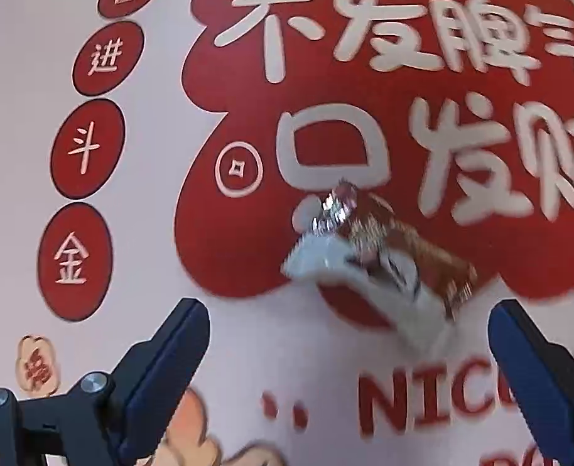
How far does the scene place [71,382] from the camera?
176mm

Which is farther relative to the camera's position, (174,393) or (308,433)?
(308,433)

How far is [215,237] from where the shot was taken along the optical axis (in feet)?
0.617

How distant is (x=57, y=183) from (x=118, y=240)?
60mm

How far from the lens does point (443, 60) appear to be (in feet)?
0.670

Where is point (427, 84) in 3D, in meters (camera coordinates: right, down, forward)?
(0.080, -0.086, 0.201)

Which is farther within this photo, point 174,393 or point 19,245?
point 19,245

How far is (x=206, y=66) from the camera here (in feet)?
0.695

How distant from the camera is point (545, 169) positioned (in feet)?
0.605

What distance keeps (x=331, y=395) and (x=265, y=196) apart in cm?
10.1

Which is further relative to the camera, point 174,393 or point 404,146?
point 404,146

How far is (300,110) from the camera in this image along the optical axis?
201 millimetres

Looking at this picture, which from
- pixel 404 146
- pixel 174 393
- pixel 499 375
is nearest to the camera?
pixel 174 393

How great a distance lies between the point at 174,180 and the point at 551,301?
0.689 feet

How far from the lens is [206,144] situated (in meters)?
0.200

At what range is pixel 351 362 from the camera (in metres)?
0.171

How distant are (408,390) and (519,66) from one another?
209mm

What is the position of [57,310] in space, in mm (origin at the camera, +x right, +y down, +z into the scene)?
(-129, 45, 185)

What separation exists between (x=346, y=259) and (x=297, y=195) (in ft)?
0.152

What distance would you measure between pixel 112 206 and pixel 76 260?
0.120ft

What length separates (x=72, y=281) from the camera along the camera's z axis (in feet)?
0.616

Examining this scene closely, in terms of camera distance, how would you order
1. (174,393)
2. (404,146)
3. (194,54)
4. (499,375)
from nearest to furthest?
(174,393) → (499,375) → (404,146) → (194,54)

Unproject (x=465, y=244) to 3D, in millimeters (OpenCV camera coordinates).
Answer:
(89, 7, 179)
